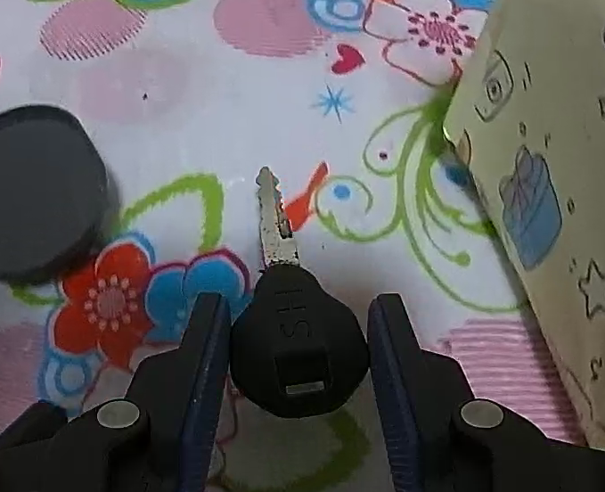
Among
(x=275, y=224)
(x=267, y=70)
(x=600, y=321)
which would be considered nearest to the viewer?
(x=600, y=321)

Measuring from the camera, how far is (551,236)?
0.130 metres

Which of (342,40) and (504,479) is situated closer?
(504,479)

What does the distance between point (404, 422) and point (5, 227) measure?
0.416ft

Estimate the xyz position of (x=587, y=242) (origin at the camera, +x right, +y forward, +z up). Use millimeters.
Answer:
(66, 115, -1)

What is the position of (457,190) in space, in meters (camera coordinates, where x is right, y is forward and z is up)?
(0.052, 0.180, 0.018)

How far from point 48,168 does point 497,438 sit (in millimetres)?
148

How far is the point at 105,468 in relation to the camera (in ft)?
0.231

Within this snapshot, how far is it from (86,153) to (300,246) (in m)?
0.073

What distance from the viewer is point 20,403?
0.135 metres

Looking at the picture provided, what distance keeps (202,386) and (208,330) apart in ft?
0.057

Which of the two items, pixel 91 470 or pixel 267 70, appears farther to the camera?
pixel 267 70

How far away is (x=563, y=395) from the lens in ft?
0.462

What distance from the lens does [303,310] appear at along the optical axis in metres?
0.125

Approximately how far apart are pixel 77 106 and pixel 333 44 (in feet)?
0.359

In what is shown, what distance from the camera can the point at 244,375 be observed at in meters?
0.120

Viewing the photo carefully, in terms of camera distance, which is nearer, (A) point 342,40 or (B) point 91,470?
(B) point 91,470

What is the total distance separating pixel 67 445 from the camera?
0.074m

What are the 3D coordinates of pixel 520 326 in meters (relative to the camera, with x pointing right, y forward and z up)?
(0.064, 0.153, -0.025)

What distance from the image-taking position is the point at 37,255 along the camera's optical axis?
0.142 m

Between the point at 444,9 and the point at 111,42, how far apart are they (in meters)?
0.157

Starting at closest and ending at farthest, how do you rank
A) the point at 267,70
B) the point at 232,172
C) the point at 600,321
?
the point at 600,321
the point at 232,172
the point at 267,70

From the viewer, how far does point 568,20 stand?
0.104m
